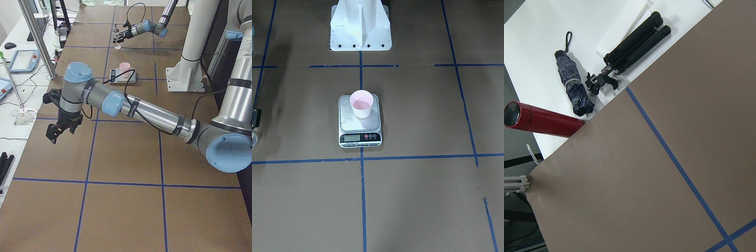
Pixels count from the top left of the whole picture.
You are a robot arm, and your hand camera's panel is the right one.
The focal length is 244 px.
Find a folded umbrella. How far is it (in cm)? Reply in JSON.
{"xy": [576, 86], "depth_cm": 73.6}
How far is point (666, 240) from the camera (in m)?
0.504
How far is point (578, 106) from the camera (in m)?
0.713
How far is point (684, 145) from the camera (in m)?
0.522
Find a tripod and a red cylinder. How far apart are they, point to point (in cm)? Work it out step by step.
Tripod: at (632, 50), depth ~ 69.1 cm
Red cylinder: at (540, 121), depth ~ 60.4 cm
Offset across the image ~ 29.6 cm
Depth offset = 69.1 - 60.4 = 8.7 cm
Total distance = sqrt(offset across the image**2 + depth offset**2) = sqrt(29.6**2 + 8.7**2) = 30.9 cm
